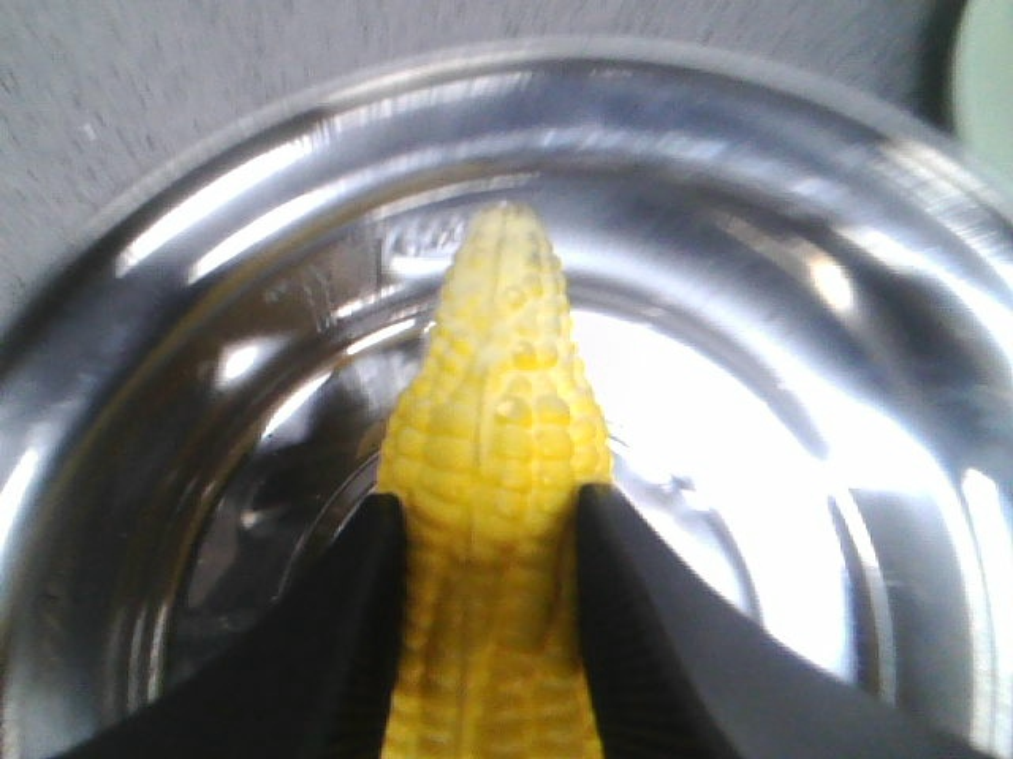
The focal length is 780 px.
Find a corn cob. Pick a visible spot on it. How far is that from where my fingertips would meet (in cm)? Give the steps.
Where the fingertips would meet: pixel (490, 541), depth ≈ 12.0 cm
Corn cob: pixel (494, 441), depth ≈ 11.4 cm
Ahead = object depth − fingertip depth = 11.4 − 12.0 = -0.6 cm
Right of the fingertips ≈ 0.1 cm
Down from the fingertips ≈ -1.6 cm
Straight-line distance = √(ahead² + right² + down²) = √((-0.6)² + 0.1² + (-1.6)²) = 1.7 cm
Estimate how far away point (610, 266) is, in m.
0.18
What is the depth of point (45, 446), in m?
0.14
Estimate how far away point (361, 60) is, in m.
0.27
